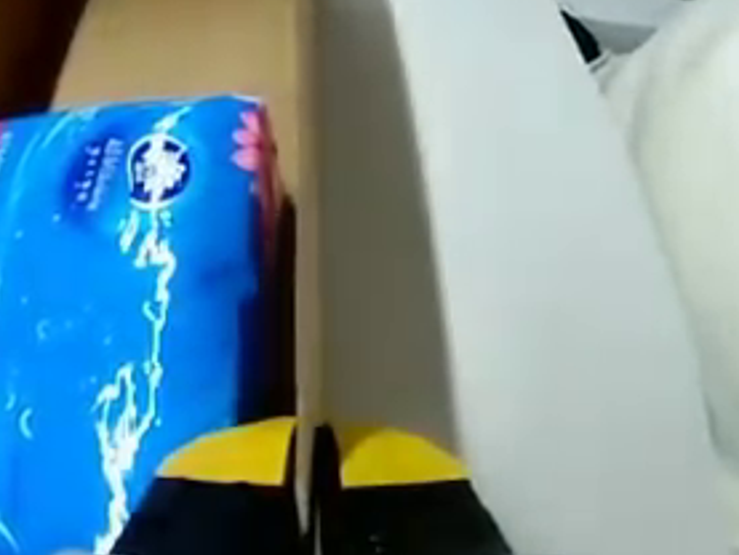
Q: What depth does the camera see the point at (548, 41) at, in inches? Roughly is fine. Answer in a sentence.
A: The depth is 9 in.
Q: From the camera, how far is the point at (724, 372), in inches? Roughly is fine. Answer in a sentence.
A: The depth is 7 in.
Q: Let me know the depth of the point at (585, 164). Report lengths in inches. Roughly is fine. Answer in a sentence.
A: I'd say 8 in.
